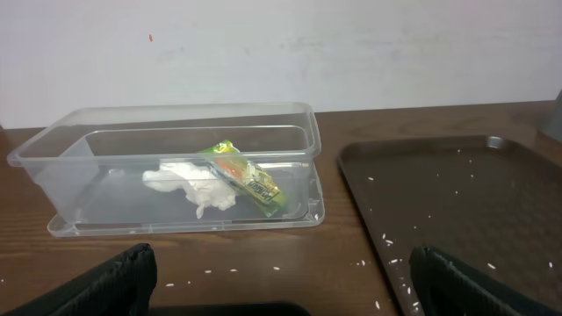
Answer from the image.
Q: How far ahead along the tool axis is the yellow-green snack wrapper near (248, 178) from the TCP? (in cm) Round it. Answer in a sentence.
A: Along where the gripper points, the separation between its tips and the yellow-green snack wrapper near (248, 178) is 19 centimeters.
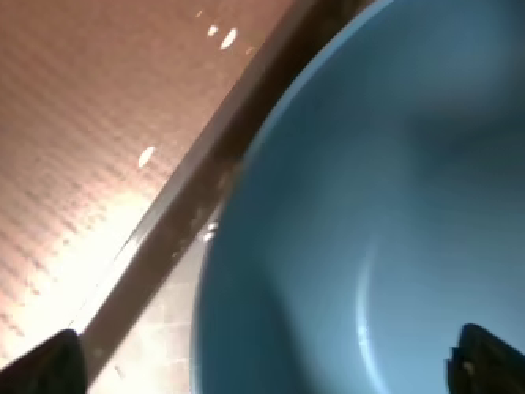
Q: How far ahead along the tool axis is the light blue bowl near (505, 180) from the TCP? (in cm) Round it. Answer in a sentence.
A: Along where the gripper points, the separation between its tips and the light blue bowl near (505, 180) is 7 centimeters.
